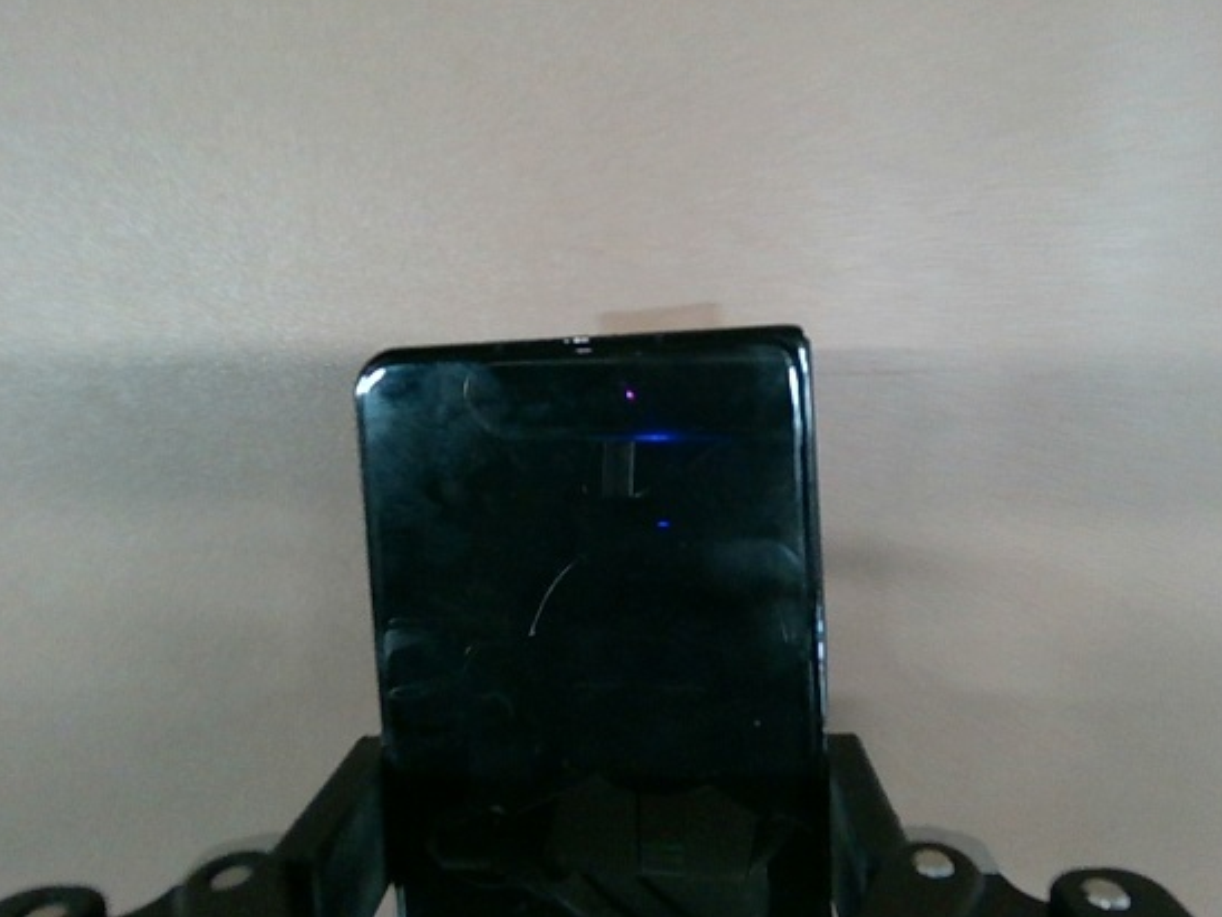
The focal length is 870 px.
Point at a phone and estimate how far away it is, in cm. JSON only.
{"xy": [594, 505], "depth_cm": 12.9}
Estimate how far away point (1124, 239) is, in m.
0.163
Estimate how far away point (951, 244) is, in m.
0.163
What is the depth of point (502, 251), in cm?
16.3
